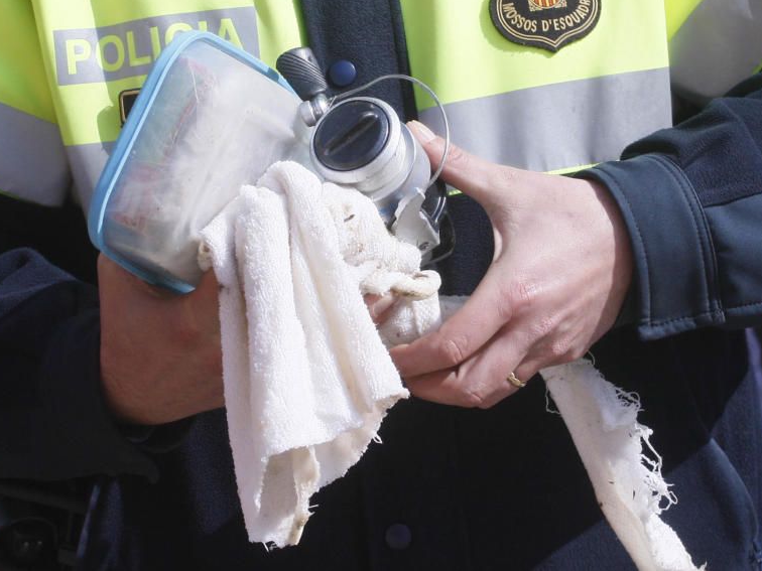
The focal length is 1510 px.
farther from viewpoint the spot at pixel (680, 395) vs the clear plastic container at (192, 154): the spot at pixel (680, 395)
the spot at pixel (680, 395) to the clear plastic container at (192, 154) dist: 413 millimeters
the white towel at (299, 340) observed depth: 874 millimeters
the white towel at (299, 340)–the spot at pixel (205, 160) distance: 121 millimeters
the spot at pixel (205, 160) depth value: 888 millimeters
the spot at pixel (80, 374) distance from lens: 1018 millimeters
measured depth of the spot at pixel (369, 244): 909 millimeters
